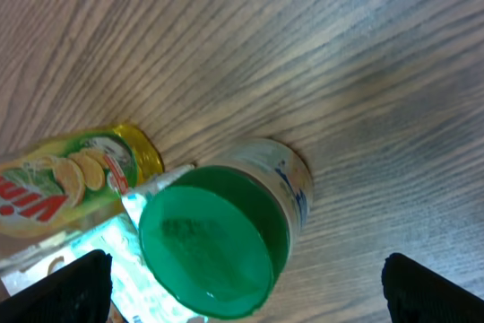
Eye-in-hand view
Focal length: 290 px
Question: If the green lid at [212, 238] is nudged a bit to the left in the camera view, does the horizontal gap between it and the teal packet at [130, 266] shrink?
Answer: Yes.

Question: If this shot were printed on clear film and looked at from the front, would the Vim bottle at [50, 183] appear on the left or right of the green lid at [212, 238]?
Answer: Left.

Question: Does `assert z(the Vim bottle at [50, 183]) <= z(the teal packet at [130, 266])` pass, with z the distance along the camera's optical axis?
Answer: Yes.

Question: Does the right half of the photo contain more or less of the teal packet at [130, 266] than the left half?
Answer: Less.

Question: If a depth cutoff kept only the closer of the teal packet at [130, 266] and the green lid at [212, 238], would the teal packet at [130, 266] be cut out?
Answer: Yes.

